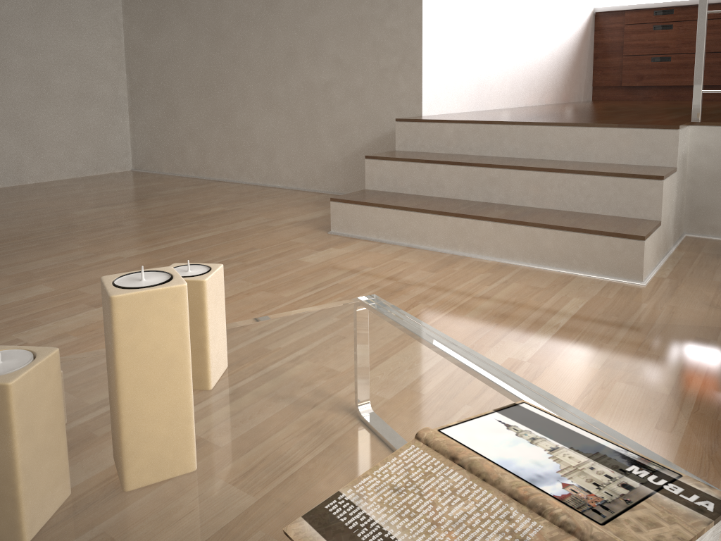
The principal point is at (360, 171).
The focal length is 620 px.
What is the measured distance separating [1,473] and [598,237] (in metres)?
1.77

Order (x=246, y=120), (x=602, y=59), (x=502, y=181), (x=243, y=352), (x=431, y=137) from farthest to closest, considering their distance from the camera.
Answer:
1. (x=602, y=59)
2. (x=246, y=120)
3. (x=431, y=137)
4. (x=502, y=181)
5. (x=243, y=352)

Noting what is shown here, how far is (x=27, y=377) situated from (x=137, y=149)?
14.1 ft

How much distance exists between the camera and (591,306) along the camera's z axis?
1.69m

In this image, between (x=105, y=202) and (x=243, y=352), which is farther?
(x=105, y=202)

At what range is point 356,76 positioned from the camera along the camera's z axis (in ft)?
10.9

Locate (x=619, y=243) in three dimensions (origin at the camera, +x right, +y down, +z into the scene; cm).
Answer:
(79, 22, 189)

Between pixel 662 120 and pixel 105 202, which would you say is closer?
pixel 662 120

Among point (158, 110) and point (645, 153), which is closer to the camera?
point (645, 153)

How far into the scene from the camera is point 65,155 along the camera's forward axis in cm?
419

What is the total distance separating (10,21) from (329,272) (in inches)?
120

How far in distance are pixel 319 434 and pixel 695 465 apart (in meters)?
0.70

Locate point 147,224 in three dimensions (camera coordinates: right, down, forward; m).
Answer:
(-0.96, 0.24, 2.78)

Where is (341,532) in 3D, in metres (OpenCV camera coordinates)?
(-0.01, 0.26, 0.45)

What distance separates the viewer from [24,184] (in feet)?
13.0

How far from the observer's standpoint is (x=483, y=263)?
2.11 m

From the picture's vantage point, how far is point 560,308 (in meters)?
1.68

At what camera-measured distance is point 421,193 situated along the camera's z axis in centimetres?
257

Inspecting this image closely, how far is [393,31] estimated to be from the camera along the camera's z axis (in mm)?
3142

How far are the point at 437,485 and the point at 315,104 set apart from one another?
10.2 ft

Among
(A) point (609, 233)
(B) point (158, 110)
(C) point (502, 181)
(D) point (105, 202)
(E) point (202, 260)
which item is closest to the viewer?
(A) point (609, 233)

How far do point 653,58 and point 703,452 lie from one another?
475cm

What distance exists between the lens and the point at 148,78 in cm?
437
